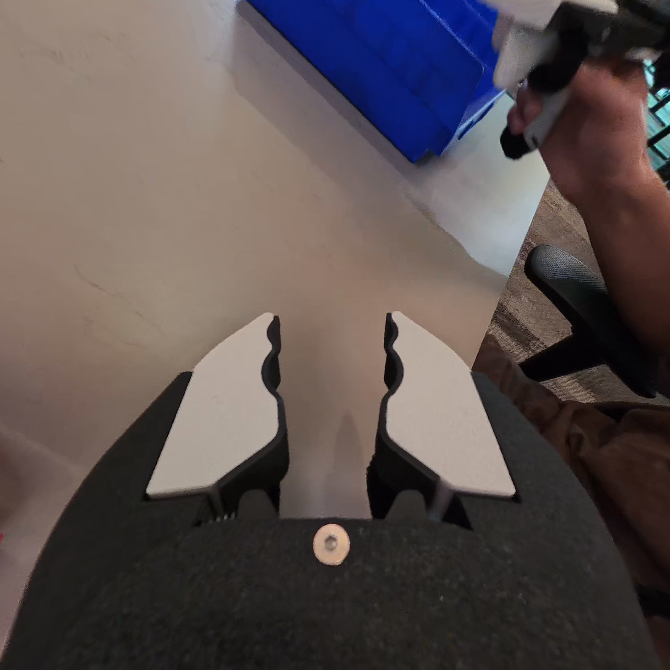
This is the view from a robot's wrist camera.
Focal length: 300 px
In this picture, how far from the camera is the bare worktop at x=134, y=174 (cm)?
20.7 centimeters, roughly.
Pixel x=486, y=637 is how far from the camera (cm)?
Pixel x=486, y=637 sits about 4.0 centimeters away.
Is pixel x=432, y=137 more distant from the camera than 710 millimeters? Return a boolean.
false
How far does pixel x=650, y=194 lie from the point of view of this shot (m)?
Somewhere near 0.273 meters.
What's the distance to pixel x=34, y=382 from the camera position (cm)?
Estimated at 14.8 centimeters.
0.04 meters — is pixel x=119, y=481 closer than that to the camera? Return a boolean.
false
